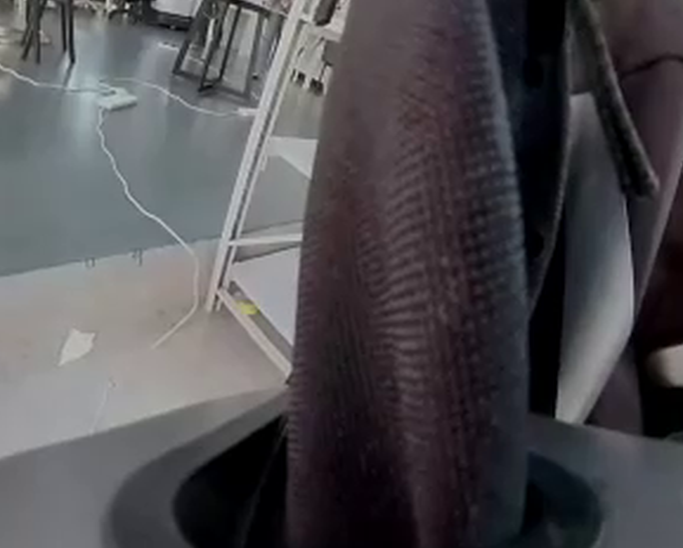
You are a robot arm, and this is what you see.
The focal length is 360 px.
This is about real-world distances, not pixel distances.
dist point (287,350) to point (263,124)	27.2 inches
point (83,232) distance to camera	36.1 inches
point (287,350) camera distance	44.5 inches
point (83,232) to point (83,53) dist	91.2 inches
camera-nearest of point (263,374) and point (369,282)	point (369,282)
